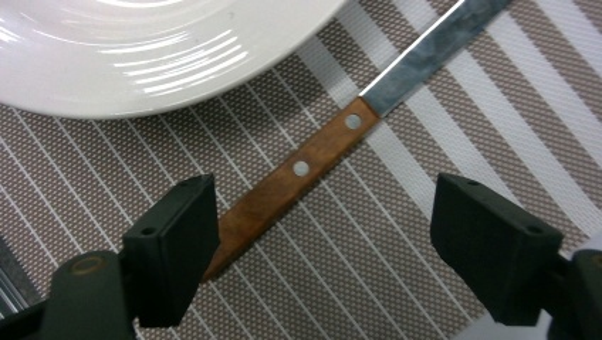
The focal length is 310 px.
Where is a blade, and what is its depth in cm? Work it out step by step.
Location: (456, 27)
Endpoints: (422, 34), (445, 59)
Span in the image = √((445 - 422)² + (59 - 34)²) = 34 px
Actual span ≈ 1.4 cm
Depth = focal length × actual span / span in the image = 310 × 1.4 / 34 = 12.8 cm
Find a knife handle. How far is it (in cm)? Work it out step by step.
Location: (264, 203)
Endpoints: (268, 175), (294, 202)
Span in the image = √((294 - 268)² + (202 - 175)²) = 37 px
Actual span ≈ 1.5 cm
Depth = focal length × actual span / span in the image = 310 × 1.5 / 37 = 12.6 cm
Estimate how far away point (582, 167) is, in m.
0.13
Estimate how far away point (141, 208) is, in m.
0.13
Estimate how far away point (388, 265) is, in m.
0.13
